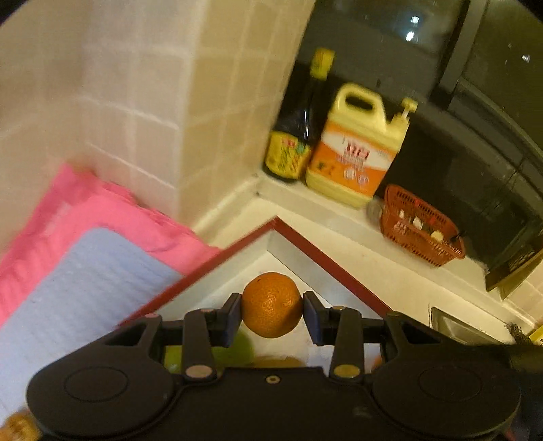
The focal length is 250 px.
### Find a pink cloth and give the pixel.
x=112, y=210

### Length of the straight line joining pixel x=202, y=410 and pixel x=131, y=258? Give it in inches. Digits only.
11.2

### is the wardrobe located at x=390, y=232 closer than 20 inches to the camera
wardrobe not visible

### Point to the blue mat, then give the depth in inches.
x=78, y=282, 9.8 inches

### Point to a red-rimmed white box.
x=326, y=258

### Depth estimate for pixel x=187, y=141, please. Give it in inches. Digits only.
9.5

